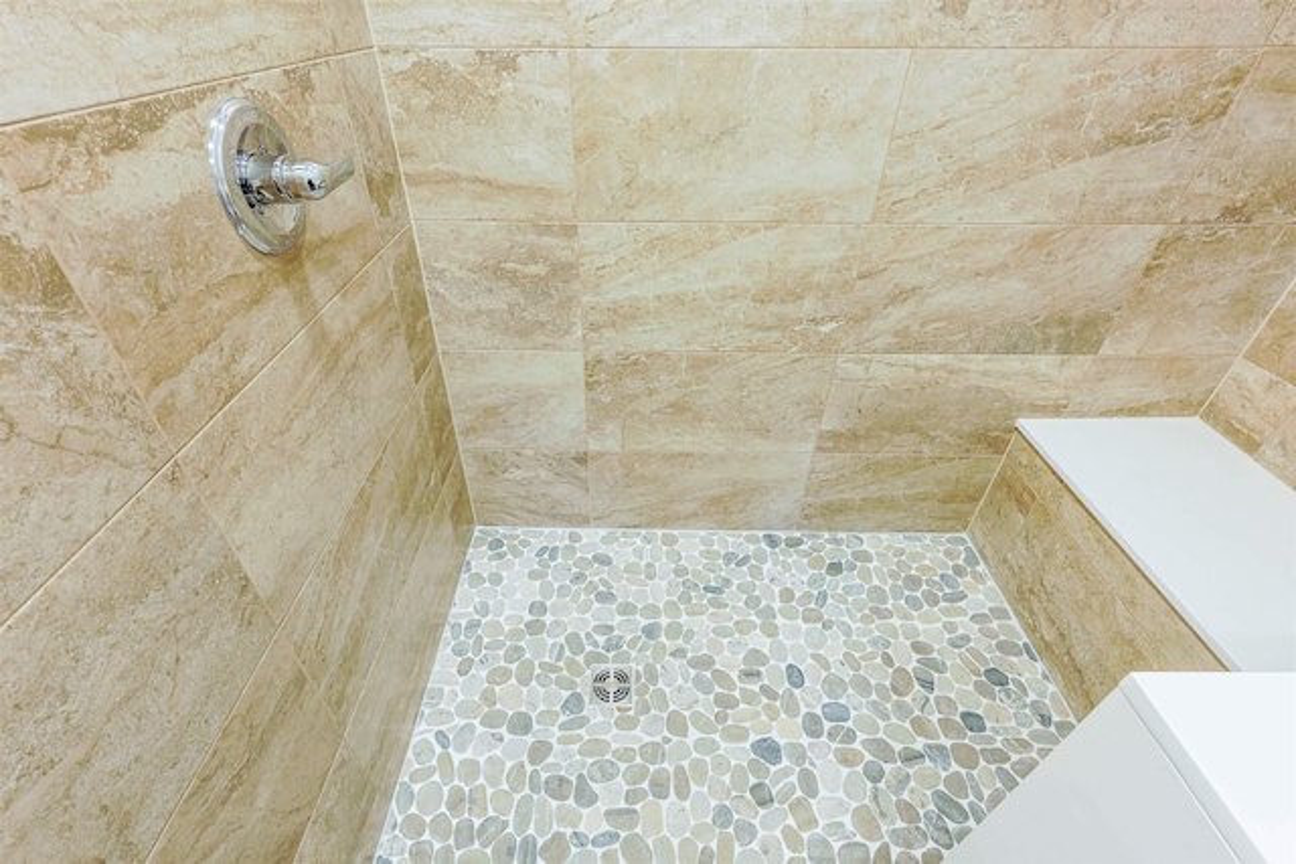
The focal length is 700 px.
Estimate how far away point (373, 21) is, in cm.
93.8
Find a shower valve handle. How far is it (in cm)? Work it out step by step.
Pixel: (288, 177)
Edges: (239, 179), (355, 170)
Apparent size = √((355 - 239)² + (179 - 170)²) = 116 px
Actual size ≈ 11.0 cm
Depth = focal length × actual size / apparent size = 700 × 11.0 / 116 = 66.4 cm
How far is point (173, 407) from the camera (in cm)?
59.7
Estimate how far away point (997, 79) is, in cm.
97.5
